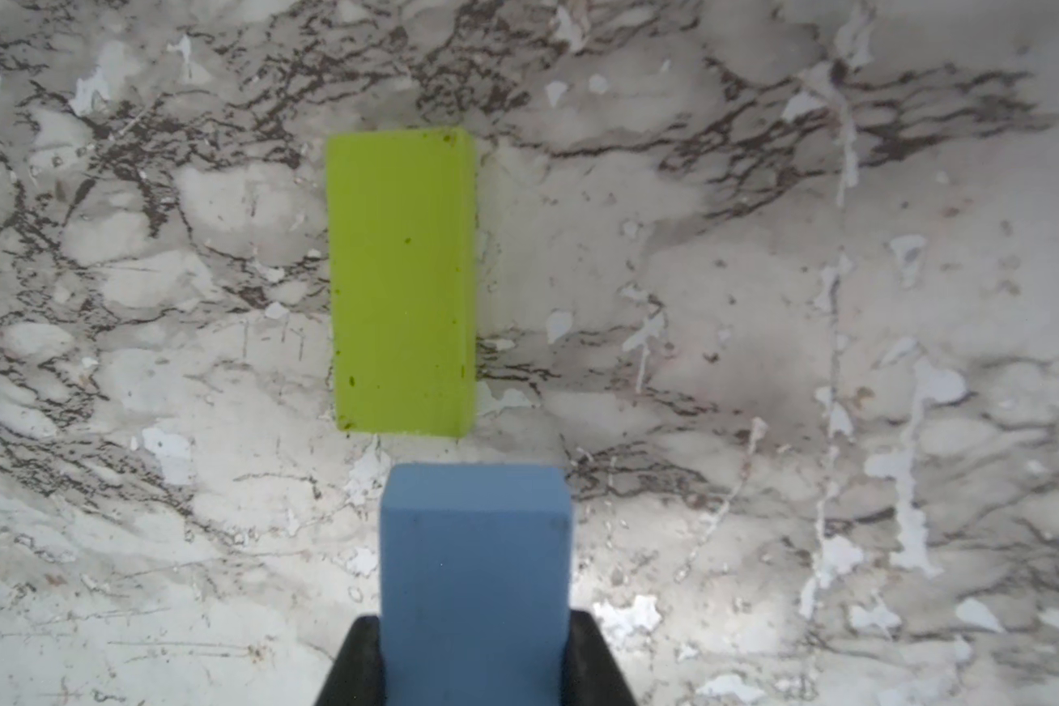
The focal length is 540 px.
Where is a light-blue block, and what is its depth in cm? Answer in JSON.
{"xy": [475, 615], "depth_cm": 7.7}
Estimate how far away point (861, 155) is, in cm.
10.9
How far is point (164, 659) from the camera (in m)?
0.159
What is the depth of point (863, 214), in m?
0.110
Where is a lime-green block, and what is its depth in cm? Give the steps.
Pixel: (402, 283)
Edge pixels: (330, 282), (476, 282)
Apparent span = 476 - 330 = 146 px
Real span: about 3.2 cm
Distance from the camera = focal length * real span / apparent span = 540 * 3.2 / 146 = 11.8 cm
